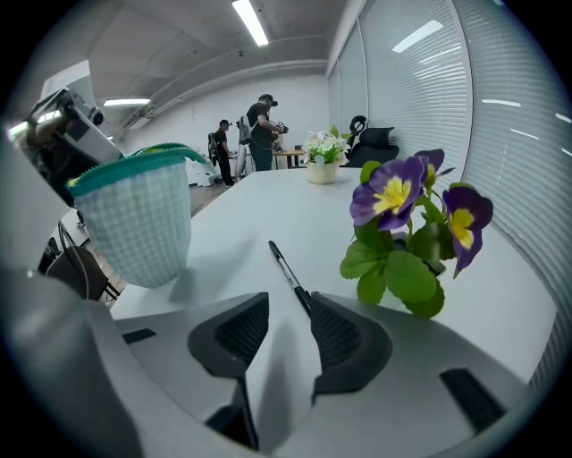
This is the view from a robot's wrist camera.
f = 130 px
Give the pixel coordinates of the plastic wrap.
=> No plastic wrap in view
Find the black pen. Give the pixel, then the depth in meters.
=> x=283, y=265, 0.186 m
